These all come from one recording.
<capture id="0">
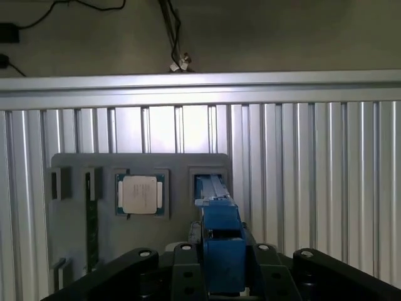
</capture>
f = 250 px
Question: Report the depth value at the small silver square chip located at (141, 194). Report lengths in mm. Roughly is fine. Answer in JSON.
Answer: {"value_mm": 268}

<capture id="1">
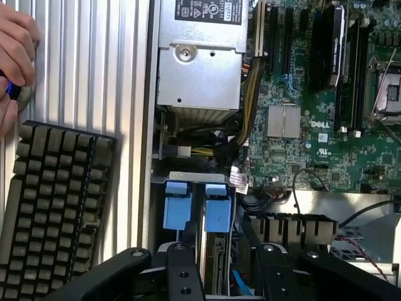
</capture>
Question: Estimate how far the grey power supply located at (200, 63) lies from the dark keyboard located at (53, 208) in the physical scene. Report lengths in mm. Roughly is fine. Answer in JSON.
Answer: {"value_mm": 279}

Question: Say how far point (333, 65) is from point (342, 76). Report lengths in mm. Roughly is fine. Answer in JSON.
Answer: {"value_mm": 77}

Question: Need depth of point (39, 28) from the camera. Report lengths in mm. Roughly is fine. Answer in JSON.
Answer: {"value_mm": 346}

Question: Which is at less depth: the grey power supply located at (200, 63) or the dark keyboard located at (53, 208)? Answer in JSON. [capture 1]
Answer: {"value": "grey power supply"}

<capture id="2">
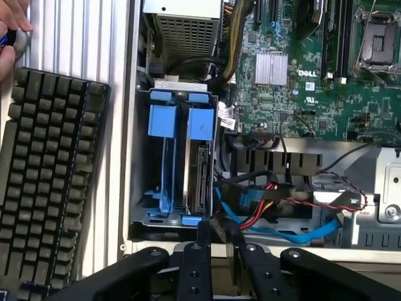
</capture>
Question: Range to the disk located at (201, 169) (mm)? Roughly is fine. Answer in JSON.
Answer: {"value_mm": 218}

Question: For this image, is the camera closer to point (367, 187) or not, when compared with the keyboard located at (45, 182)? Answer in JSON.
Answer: {"value": true}

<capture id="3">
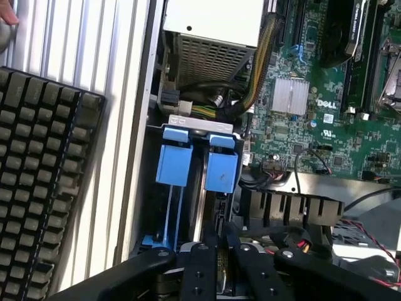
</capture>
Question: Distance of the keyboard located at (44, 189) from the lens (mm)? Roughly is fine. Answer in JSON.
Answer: {"value_mm": 282}

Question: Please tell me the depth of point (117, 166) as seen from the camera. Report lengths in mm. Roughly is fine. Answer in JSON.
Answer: {"value_mm": 318}

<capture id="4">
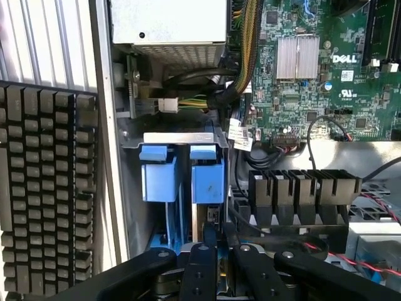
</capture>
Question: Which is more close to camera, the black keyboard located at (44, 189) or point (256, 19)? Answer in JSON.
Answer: {"value": "point (256, 19)"}

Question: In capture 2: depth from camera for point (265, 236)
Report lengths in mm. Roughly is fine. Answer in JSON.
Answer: {"value_mm": 246}

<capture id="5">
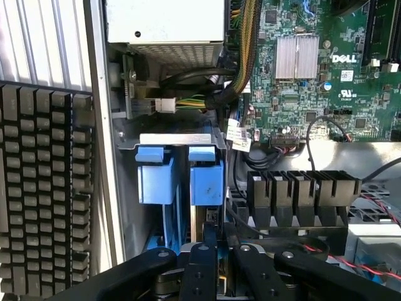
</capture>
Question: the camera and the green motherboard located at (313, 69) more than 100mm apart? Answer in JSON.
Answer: {"value": true}

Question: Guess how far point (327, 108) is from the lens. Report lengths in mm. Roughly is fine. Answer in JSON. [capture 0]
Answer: {"value_mm": 296}

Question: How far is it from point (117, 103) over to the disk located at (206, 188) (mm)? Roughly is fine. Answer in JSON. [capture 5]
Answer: {"value_mm": 77}

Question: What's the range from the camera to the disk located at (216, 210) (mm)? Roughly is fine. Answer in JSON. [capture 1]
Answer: {"value_mm": 201}

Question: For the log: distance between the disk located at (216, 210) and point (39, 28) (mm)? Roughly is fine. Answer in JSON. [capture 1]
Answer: {"value_mm": 360}

